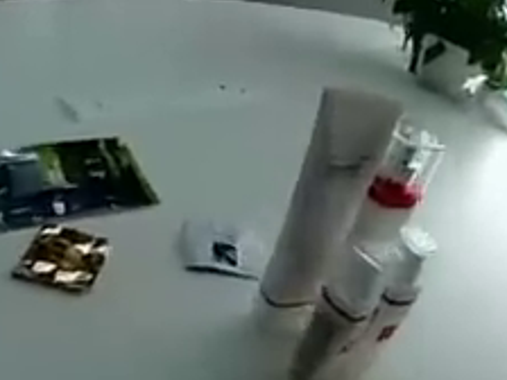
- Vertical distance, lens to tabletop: 26.0 centimeters
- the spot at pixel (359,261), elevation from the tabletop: 11.3 centimeters
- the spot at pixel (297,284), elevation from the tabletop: 5.5 centimeters
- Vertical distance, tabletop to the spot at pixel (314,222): 10.5 centimeters
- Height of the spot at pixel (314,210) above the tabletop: 11.3 centimeters
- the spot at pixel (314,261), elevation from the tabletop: 7.6 centimeters
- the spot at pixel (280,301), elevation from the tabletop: 3.6 centimeters
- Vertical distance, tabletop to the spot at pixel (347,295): 9.2 centimeters
